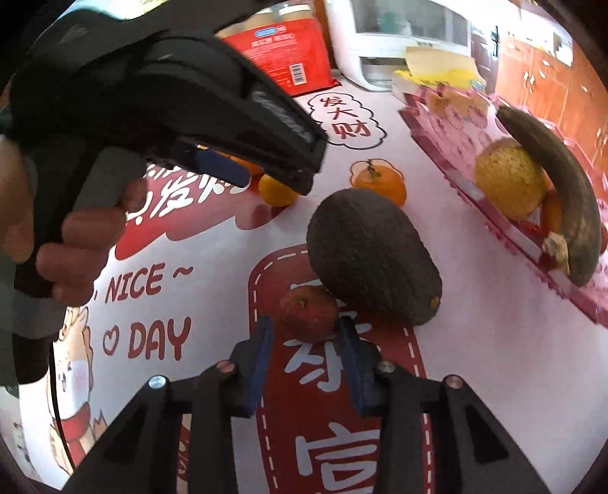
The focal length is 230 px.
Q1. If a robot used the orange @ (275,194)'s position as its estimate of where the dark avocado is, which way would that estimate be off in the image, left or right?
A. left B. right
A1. A. left

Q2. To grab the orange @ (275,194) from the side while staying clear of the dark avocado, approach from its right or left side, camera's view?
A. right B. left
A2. B. left

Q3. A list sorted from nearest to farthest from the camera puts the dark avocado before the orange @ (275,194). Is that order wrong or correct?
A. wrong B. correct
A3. B. correct

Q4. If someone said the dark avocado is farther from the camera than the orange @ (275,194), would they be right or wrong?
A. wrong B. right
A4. A. wrong

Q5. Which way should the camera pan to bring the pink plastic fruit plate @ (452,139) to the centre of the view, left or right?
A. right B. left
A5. A. right

